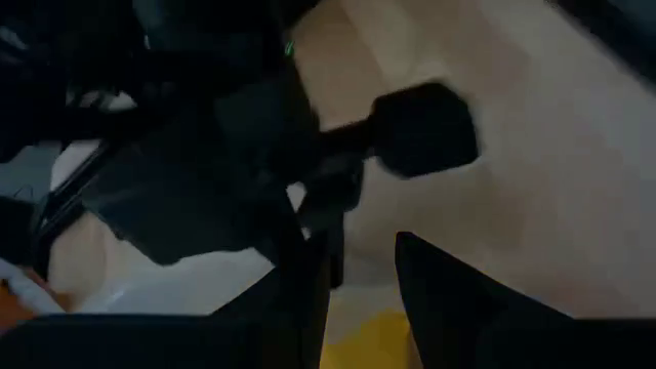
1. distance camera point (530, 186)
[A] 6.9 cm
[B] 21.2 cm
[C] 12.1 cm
[B] 21.2 cm
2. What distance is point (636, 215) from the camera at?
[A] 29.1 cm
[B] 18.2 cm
[B] 18.2 cm
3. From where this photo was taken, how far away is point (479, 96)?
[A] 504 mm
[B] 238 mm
[B] 238 mm
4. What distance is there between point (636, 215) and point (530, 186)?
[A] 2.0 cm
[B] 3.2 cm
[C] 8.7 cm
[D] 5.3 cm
[D] 5.3 cm
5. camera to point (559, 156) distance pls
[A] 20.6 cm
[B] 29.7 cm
[A] 20.6 cm
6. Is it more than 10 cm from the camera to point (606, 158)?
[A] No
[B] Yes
[B] Yes
